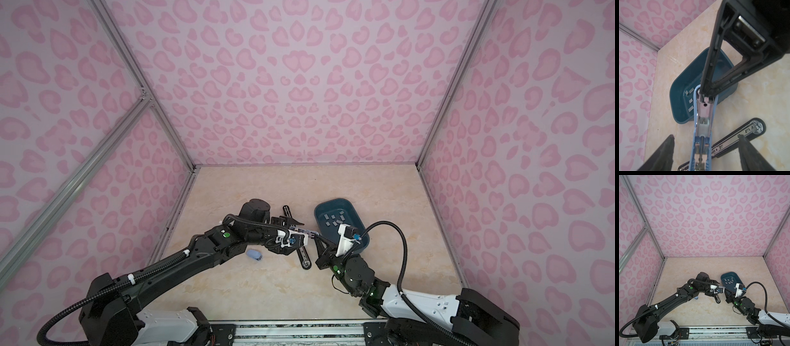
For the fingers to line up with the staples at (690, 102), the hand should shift 5.3 centimeters left.
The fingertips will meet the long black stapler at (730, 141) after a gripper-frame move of 6.2 centimeters right, 13.2 centimeters down and 9.0 centimeters forward.
